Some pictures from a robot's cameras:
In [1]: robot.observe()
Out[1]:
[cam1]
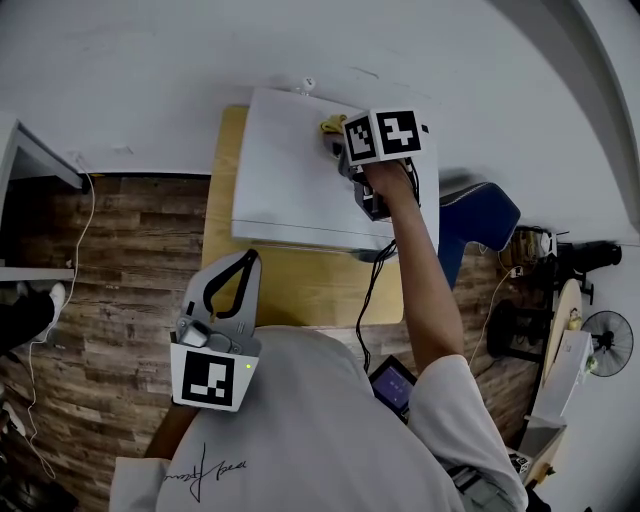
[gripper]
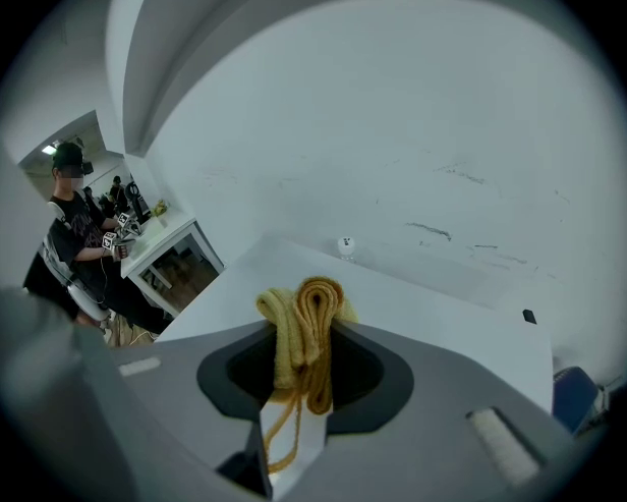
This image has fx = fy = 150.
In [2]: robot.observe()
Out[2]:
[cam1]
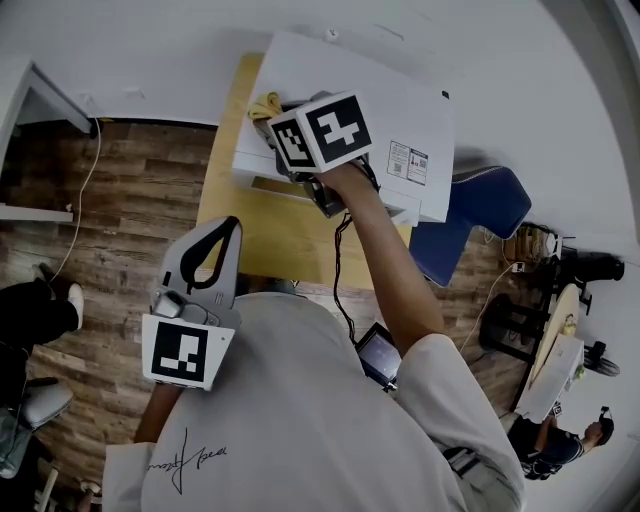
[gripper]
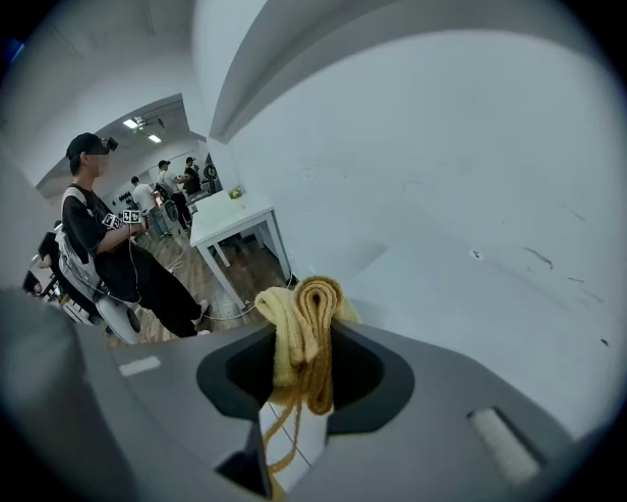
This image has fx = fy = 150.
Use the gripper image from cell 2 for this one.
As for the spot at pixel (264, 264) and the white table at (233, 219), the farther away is the spot at pixel (264, 264).
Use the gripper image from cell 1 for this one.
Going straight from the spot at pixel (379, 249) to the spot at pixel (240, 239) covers 55.0 cm.
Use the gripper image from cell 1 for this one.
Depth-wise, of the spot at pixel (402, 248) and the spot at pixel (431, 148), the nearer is the spot at pixel (431, 148).
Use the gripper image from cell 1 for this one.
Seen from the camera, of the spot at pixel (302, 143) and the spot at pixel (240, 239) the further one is the spot at pixel (240, 239).
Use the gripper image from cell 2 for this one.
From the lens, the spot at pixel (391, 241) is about 39.2 cm away.
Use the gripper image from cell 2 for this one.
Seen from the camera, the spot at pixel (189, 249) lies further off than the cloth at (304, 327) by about 232.8 cm.
